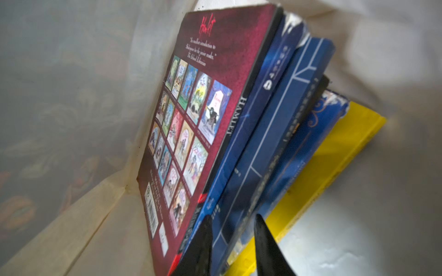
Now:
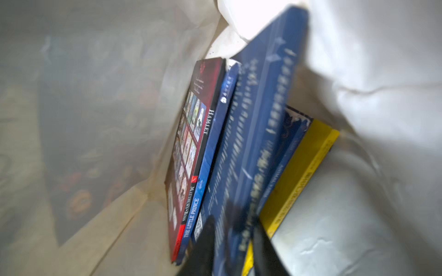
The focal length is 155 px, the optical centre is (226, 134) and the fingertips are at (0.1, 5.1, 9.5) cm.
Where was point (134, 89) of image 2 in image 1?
[87, 50]
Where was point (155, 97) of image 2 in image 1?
[123, 64]
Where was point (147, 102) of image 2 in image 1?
[112, 71]
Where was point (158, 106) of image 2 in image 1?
[130, 77]
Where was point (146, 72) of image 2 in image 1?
[104, 24]
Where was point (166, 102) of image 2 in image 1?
[139, 73]
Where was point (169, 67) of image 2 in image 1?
[141, 22]
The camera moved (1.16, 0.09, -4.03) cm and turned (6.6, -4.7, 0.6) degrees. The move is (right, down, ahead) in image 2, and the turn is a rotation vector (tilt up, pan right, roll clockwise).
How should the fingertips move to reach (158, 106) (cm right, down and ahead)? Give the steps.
Same point in image 1: (130, 77)
Lens distortion: small
With the camera's turn undone = (130, 77) rotated by (-6.6, 4.7, -0.6) degrees = (149, 99)
Shift in x = 149 - 158 = -9 px, too small to triangulate
Depth by eye ~ 22.3 cm
Right of the camera ~ -9.8 cm
Down from the camera ~ -3.8 cm
From the fingertips = (right, down, depth) - fingertips = (-9.8, -3.8, 22.3) - (0.1, 5.1, 9.5) = (-9.9, -8.9, 12.8) cm
If I closed now, would that point be between the fingertips? no
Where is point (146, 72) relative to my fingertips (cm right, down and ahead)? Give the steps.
Same point in image 1: (104, 24)
Lens distortion: small
With the camera's turn undone = (104, 24) rotated by (-6.6, 4.7, -0.6) degrees = (130, 55)
Shift in y = 55 - 72 = -17 px
Pixels from centre = 55 - 134 = -79 px
Depth = (focal length * move down - pixels from centre * move ahead) / shift = (155 * 0.09 - (-79) * (-4.03)) / (-17) = (13.95 - 318.37) / (-17) = -304.42 / (-17) = 17.9 cm
Right of the camera ~ -9.4 cm
Down from the camera ~ -6.8 cm
From the fingertips = (right, down, depth) - fingertips = (-9.4, -6.8, 17.9) - (0.1, 5.1, 9.5) = (-9.5, -11.9, 8.4) cm
If I closed now, would that point be between the fingertips? no
